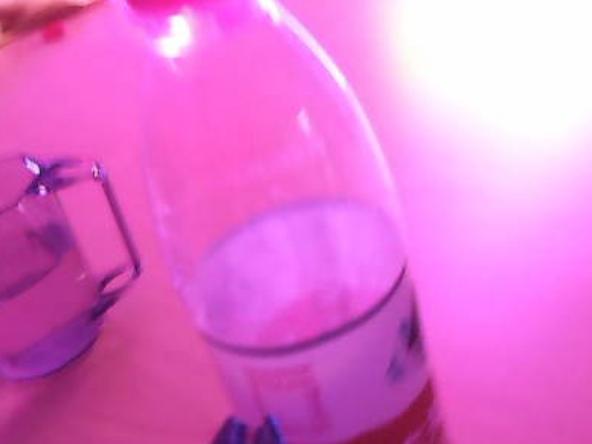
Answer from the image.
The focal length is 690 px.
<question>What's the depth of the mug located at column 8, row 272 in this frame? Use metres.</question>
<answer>0.352</answer>
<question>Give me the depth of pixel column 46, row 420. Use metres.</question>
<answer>0.368</answer>
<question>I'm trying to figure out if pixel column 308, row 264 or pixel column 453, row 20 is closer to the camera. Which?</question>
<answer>pixel column 308, row 264</answer>
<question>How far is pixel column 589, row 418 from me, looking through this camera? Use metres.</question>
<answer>0.284</answer>
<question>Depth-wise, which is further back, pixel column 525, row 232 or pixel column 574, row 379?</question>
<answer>pixel column 525, row 232</answer>
